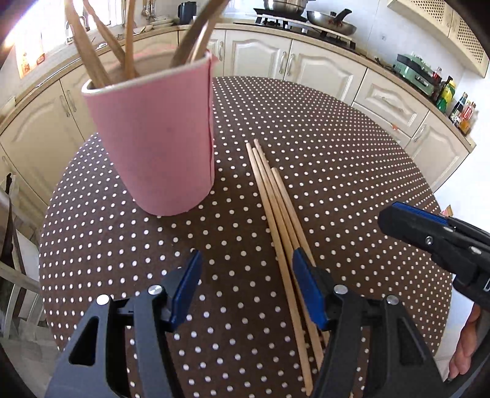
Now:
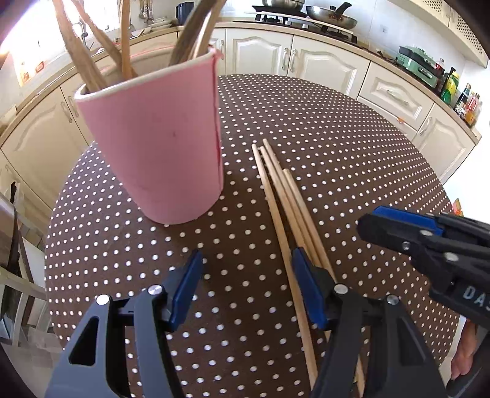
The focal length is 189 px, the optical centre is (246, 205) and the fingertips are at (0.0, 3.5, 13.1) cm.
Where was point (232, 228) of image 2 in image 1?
[221, 221]
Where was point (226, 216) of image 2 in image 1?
[216, 210]
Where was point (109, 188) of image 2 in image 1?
[105, 180]
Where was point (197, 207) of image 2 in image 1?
[189, 200]
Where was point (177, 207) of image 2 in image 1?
[173, 197]
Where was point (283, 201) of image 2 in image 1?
[271, 197]
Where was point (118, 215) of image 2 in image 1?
[113, 206]
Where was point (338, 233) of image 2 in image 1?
[322, 230]
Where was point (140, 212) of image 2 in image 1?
[135, 204]
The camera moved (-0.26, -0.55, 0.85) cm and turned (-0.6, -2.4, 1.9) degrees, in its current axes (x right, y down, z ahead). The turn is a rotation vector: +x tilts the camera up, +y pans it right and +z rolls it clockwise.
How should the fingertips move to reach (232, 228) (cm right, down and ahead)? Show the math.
Match in image 1: (221, 221)
Lens distortion: small
Without the rotation = (221, 221) rotated by (0.6, 2.4, -1.9) degrees = (230, 220)
Parallax in y = 220 − 228 = -8 px, too small to triangulate
Estimated depth ≈ 13.7 cm
Right of the camera = (x − centre x) × depth / focal length = (232 − 246) × 13.7 / 189 = -1.0 cm
Down from the camera = (y − centre y) × depth / focal length = (228 − 205) × 13.7 / 189 = 1.7 cm
Offset = (right, down, depth) − fingertips = (-1.0, 1.7, 13.7) − (0.0, 3.5, 13.1) = (-1.0, -1.8, 0.6) cm
Between the fingers? maybe
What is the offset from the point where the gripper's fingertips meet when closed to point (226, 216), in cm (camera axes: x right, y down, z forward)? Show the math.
Match in image 1: (216, 210)
Lens distortion: small
Without the rotation = (216, 210) rotated by (0.6, 2.4, -1.9) degrees = (224, 209)
Parallax in y = 209 − 216 = -7 px, too small to triangulate
Estimated depth ≈ 14.2 cm
Right of the camera = (x − centre x) × depth / focal length = (226 − 246) × 14.2 / 189 = -1.5 cm
Down from the camera = (y − centre y) × depth / focal length = (216 − 205) × 14.2 / 189 = 0.8 cm
Offset = (right, down, depth) − fingertips = (-1.5, 0.8, 14.2) − (0.0, 3.5, 13.1) = (-1.5, -2.7, 1.1) cm
Between the fingers? no
